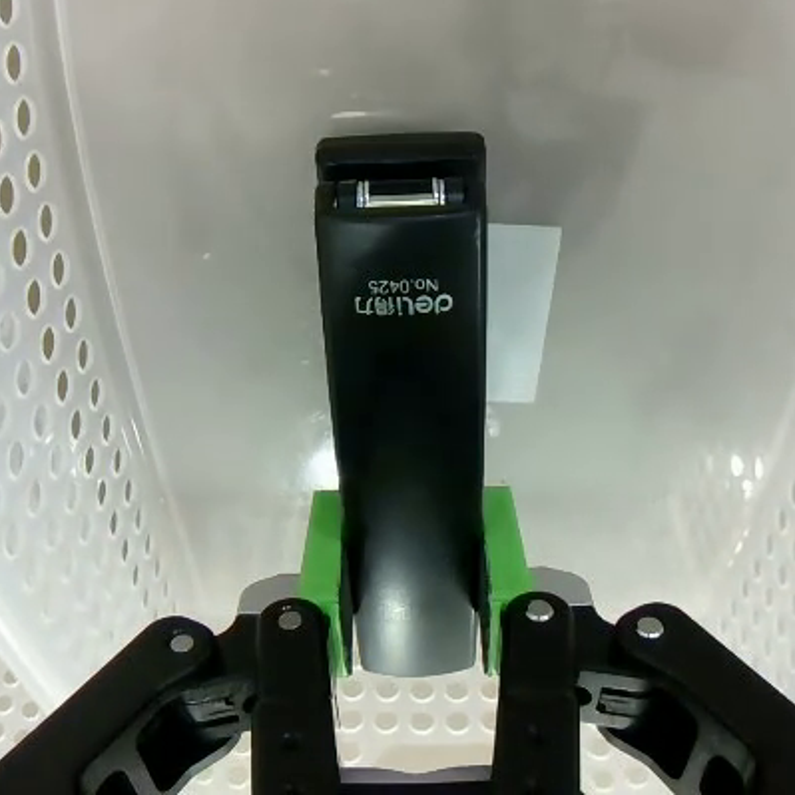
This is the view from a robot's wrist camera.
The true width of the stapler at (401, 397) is 0.025 meters.
